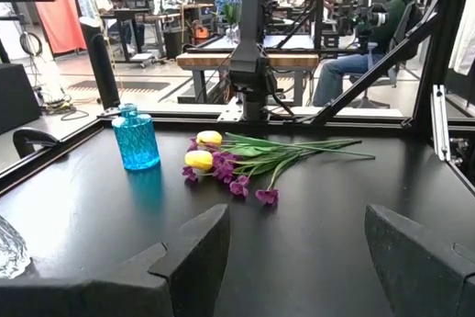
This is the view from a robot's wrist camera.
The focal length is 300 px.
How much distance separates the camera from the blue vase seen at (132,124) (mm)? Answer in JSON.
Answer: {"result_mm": 498}
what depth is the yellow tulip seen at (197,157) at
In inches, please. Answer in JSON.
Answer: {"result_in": 19.2}
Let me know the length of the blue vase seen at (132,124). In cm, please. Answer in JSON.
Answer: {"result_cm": 11.2}
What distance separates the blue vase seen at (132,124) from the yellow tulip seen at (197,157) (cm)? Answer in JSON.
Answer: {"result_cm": 12.6}
